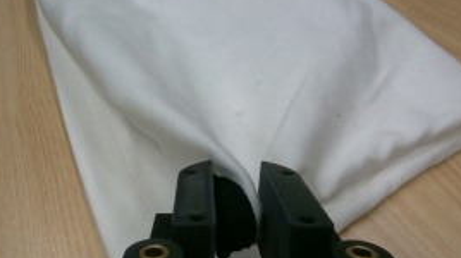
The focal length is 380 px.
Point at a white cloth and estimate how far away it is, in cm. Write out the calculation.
Location: (234, 62)
Edges: (63, 116), (443, 52)
Size in pixels = √((443 − 63)² + (116 − 52)²) = 385 px
True size ≈ 18.9 cm
Depth = focal length × true size / size in pixels = 380 × 18.9 / 385 = 18.7 cm
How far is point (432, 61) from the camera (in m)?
0.182
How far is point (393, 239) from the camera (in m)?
0.132
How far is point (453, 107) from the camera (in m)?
0.161
